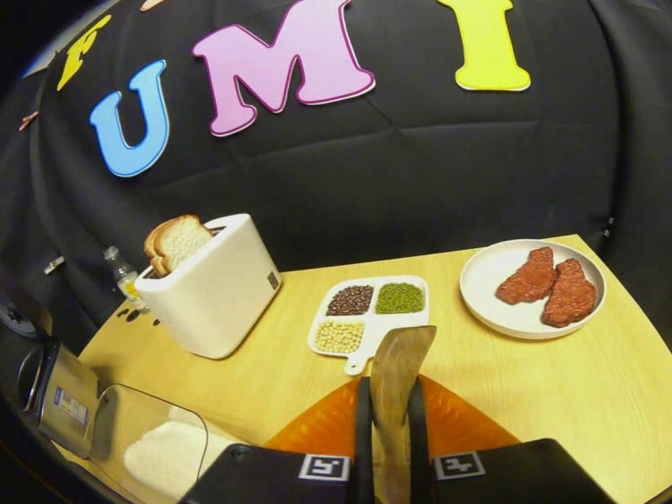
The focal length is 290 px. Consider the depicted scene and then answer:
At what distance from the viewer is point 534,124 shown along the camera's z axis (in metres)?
0.400

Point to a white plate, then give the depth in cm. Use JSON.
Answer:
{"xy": [480, 281], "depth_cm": 34.7}

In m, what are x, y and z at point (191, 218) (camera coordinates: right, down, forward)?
(-0.224, -0.056, 0.399)

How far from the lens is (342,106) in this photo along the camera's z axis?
1.504ft

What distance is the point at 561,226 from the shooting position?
496mm

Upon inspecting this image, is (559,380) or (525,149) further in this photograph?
(525,149)

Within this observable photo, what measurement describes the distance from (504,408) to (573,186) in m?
0.547

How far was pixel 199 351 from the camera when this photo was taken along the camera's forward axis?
1.253ft

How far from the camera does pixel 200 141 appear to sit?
53.3 cm

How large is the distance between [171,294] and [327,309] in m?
0.224

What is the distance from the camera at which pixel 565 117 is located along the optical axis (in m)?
0.372

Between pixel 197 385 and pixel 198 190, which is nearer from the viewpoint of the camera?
pixel 197 385

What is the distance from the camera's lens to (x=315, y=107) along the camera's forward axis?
0.467m

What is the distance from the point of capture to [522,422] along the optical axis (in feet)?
0.551

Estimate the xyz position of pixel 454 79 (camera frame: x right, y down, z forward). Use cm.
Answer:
(19.3, -35.4, 39.1)

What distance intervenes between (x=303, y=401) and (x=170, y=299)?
0.218m

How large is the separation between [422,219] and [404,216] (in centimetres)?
3.9

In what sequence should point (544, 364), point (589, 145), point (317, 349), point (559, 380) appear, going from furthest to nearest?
point (589, 145) > point (317, 349) > point (544, 364) > point (559, 380)
